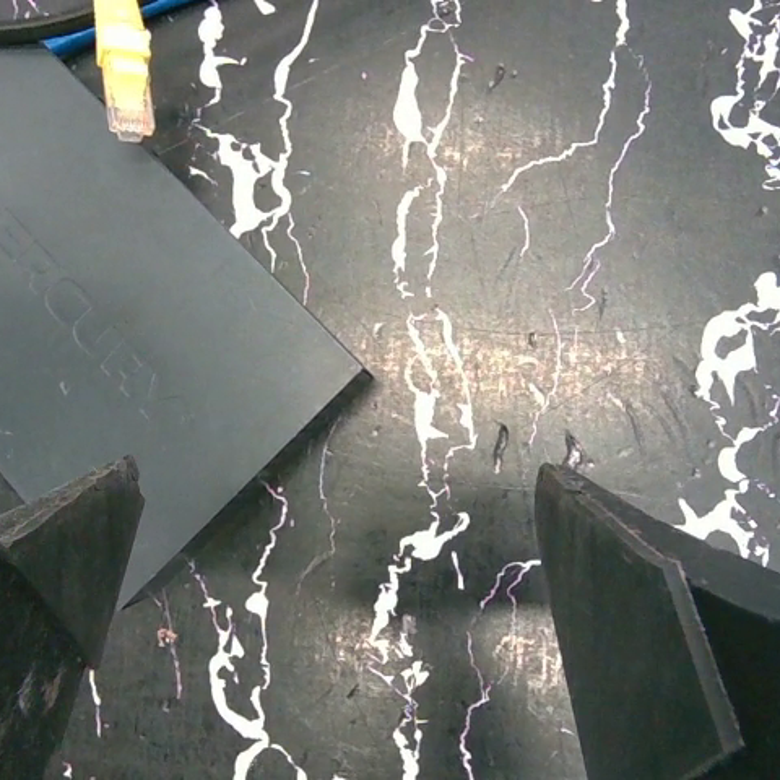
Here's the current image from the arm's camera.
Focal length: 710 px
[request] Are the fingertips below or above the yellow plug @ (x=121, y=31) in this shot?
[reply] Below.
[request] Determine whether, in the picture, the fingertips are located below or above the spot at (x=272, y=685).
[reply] Above.
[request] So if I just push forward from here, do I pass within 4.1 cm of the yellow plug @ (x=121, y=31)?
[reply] No.
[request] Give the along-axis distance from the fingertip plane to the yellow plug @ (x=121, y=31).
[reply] Roughly 5 in.
